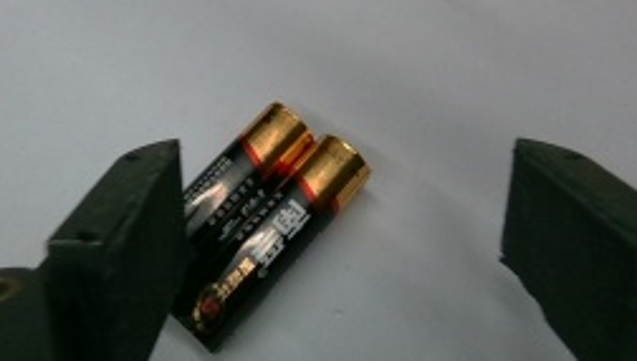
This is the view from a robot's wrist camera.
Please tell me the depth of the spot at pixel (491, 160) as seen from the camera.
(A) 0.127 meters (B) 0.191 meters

A

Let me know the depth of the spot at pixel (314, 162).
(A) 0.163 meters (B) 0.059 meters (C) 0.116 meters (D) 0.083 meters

C

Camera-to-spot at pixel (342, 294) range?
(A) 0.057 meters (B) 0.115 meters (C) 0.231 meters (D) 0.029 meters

B

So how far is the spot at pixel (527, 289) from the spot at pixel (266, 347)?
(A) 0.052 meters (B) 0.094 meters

A

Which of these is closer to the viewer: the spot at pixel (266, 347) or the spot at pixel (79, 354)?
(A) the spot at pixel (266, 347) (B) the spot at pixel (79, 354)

B

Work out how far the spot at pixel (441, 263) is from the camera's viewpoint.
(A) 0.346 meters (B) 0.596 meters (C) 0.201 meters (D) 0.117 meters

D

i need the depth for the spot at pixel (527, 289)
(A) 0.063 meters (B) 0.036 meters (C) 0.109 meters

C

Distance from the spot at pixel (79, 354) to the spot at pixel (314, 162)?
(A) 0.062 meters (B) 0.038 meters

A

